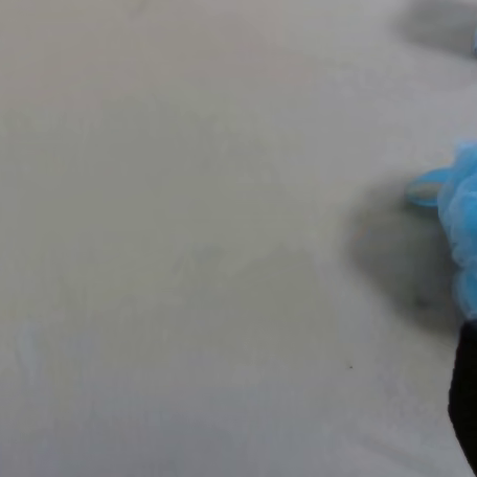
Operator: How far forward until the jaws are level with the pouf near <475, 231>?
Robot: 22.8 cm
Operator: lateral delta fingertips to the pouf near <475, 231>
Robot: Right 16.8 cm
